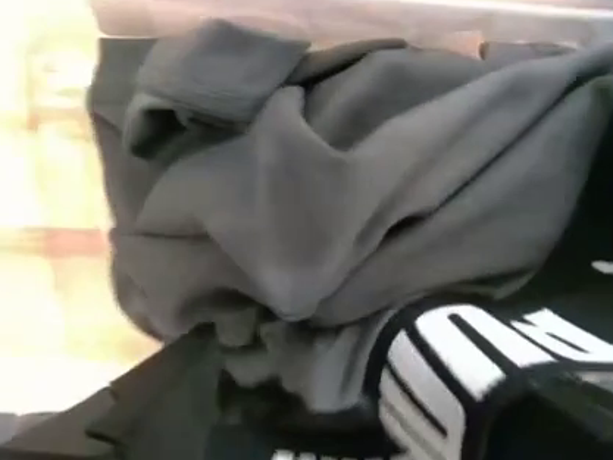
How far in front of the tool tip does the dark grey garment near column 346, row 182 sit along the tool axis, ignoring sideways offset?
Around 4.3 cm forward.
